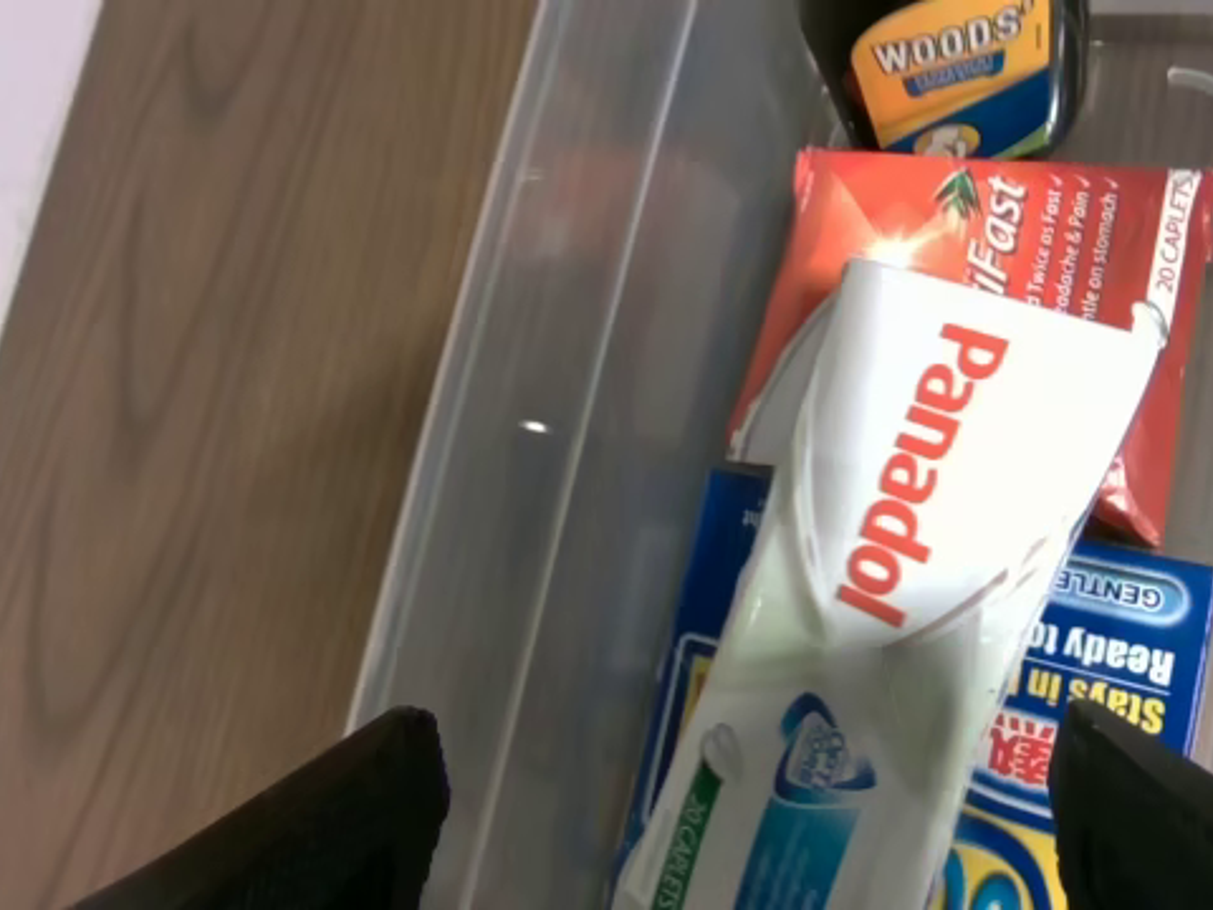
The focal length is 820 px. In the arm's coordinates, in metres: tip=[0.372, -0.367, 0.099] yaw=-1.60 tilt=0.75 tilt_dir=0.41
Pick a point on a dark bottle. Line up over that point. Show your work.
Dark bottle: pixel (953, 74)
Where the gripper would land: (805, 718)
Error right in the picture ≈ 0.027 m
Error up in the picture ≈ 0.116 m
Picture right, in the arm's axes = (cos(yaw), sin(yaw)) = (cos(-1.60), sin(-1.60)) = (-0.029, -1.000)
Picture up, in the arm's axes = (-sin(yaw), cos(yaw)) = (1.000, -0.029)
Move = error right · picture right + error up · picture up = 0.027 · (-0.029, -1.000) + 0.116 · (1.000, -0.029) = (0.115, -0.030) m
New position = tip + move = (0.372, -0.367) + (0.115, -0.030) = (0.487, -0.397) m
Length of the move = √(0.115² + (-0.030)²) = 0.119 m
Lined up already (within 0.02 m)? 0.119 ≥ 0.02, so no
